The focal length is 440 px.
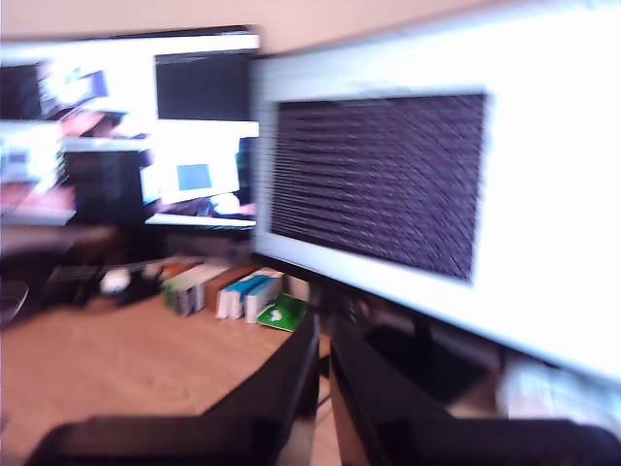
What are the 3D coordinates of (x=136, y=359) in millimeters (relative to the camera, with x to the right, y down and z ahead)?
(-261, 184, 644)

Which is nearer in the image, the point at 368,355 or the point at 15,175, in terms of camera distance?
the point at 368,355

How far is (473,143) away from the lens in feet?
1.468

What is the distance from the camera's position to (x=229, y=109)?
2.572 ft

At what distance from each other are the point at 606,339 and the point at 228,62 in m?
0.679

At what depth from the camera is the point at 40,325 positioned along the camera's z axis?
2.457ft

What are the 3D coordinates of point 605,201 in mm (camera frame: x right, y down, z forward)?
(242, -27, 371)

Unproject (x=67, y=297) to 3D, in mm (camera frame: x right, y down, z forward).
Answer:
(-465, 121, 830)

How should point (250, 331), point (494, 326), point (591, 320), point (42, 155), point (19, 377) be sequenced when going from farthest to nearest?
point (42, 155) > point (250, 331) > point (19, 377) > point (494, 326) > point (591, 320)

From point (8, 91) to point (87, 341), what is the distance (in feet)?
1.751

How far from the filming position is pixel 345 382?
0.095 m

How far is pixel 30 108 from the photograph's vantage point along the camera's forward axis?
2.825 feet

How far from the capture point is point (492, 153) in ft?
1.423

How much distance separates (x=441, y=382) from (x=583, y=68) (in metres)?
0.400

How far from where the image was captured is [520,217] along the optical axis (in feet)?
1.383

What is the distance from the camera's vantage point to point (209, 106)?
2.594 ft

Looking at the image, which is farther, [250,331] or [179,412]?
[250,331]

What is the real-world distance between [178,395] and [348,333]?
513 mm

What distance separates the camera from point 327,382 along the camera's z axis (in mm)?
590

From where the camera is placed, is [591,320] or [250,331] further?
[250,331]

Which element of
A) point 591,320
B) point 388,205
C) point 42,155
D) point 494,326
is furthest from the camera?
point 42,155

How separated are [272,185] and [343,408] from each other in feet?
1.966

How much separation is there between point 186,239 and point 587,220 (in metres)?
0.826
